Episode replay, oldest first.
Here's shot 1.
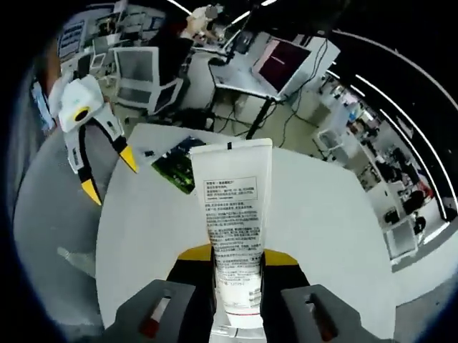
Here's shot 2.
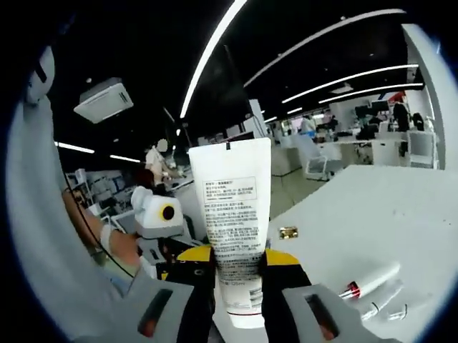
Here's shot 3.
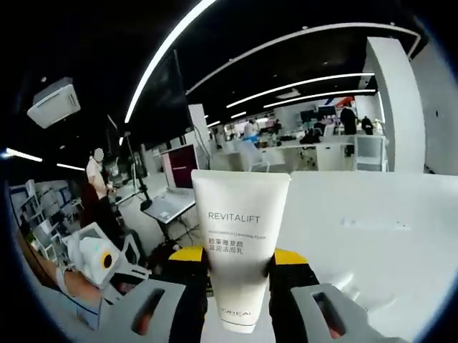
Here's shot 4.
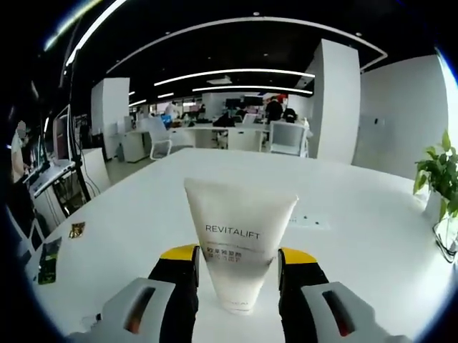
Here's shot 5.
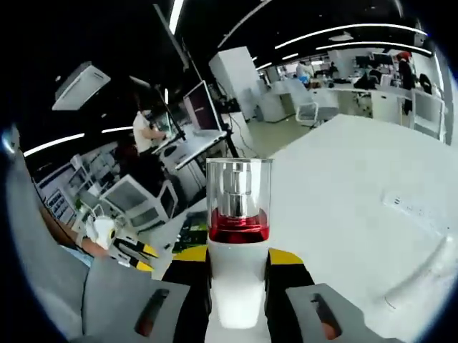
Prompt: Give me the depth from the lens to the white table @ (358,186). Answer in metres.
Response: About 0.3 m

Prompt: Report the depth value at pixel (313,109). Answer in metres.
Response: About 1.5 m

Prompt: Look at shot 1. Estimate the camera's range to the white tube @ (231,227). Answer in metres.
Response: About 0.1 m

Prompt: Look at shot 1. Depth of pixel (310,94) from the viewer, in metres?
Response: About 2.8 m

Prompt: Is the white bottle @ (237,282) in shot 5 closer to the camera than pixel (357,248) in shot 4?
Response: Yes

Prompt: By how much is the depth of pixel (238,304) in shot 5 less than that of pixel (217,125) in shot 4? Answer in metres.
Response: 2.2 m

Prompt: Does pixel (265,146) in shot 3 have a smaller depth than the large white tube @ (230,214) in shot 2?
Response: No

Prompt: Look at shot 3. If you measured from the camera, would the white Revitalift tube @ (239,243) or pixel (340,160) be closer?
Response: The white Revitalift tube @ (239,243)

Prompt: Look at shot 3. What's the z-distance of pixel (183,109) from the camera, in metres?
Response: About 0.5 m

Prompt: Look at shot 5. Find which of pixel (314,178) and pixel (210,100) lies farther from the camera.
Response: Pixel (210,100)

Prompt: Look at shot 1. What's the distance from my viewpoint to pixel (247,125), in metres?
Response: About 2.0 m

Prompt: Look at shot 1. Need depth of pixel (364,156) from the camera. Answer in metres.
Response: About 2.0 m

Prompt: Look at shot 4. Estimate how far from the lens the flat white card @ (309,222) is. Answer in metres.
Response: About 0.3 m

